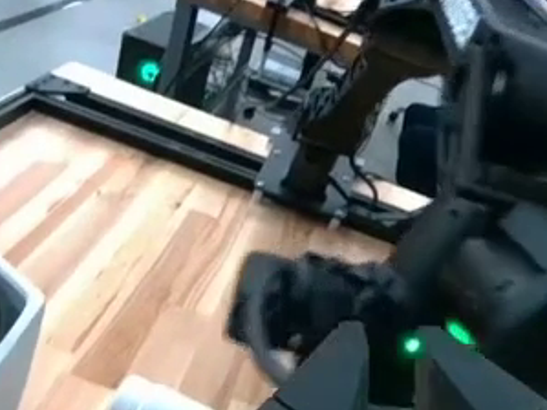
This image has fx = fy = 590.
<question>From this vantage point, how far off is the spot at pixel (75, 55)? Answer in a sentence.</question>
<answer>In this image, the depth of the spot at pixel (75, 55) is roughly 128 inches.</answer>
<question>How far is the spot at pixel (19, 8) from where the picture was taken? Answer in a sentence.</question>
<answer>The estimated depth of the spot at pixel (19, 8) from the camera is 139 inches.</answer>
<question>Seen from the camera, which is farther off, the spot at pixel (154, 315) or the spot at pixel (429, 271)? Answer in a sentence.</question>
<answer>Between the spot at pixel (429, 271) and the spot at pixel (154, 315), the one that lies farther from the camera is the spot at pixel (154, 315).</answer>
